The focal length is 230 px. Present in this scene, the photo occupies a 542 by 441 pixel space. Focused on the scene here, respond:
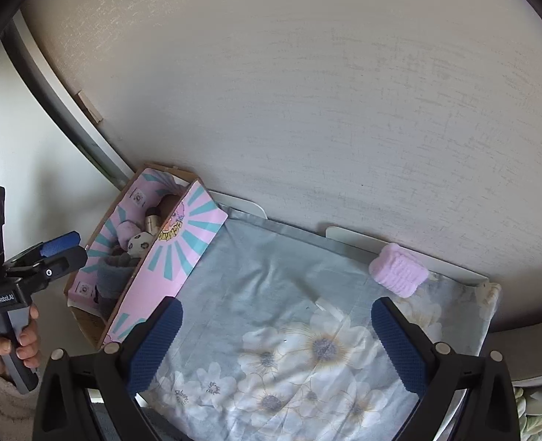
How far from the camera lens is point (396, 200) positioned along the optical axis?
0.21 m

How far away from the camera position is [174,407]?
0.750ft

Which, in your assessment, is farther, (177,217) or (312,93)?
(177,217)

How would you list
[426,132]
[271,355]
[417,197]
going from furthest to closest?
[271,355], [417,197], [426,132]

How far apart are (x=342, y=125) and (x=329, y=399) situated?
0.30m

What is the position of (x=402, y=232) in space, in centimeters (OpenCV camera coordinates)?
(16.1, 1.3, 24.5)

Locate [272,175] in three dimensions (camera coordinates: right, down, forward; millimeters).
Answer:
(1, -53, 264)

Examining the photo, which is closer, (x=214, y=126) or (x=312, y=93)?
(x=312, y=93)

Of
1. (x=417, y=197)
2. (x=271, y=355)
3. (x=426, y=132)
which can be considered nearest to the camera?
(x=426, y=132)

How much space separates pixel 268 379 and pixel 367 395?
13.1 cm

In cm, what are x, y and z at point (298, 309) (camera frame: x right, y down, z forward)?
(3.6, 11.6, 27.8)

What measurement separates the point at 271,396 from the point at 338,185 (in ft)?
0.89

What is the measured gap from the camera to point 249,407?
220 mm

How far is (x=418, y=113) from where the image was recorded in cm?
12.1

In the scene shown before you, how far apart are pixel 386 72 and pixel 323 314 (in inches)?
10.61

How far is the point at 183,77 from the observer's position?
17.9 cm

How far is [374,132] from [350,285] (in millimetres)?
199

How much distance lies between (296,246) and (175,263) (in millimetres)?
182

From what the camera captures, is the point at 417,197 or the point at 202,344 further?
the point at 202,344

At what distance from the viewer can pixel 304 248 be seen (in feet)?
1.05

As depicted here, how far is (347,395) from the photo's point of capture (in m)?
0.21

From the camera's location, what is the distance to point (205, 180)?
1.099 feet

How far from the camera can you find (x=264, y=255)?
12.88 inches
